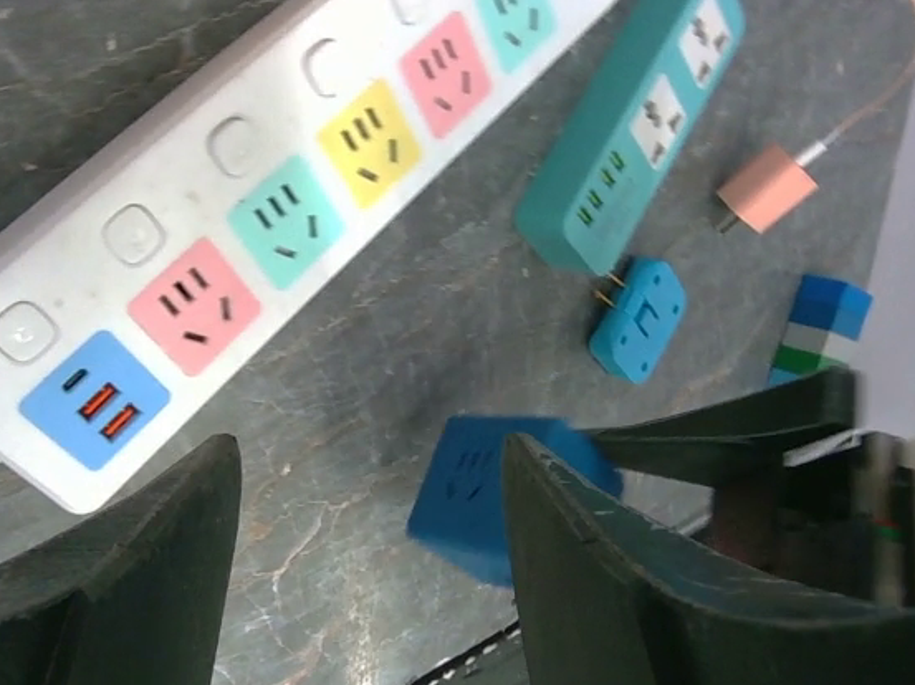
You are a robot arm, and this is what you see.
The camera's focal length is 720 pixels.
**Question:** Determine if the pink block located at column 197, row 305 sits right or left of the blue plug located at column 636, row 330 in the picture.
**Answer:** left

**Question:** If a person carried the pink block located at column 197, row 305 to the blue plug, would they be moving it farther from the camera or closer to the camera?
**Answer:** farther

